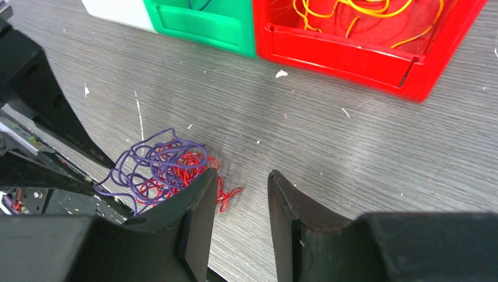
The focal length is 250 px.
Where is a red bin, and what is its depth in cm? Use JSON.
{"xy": [401, 70], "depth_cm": 14.8}
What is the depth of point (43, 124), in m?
0.149
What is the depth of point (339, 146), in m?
0.198
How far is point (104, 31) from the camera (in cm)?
34.2
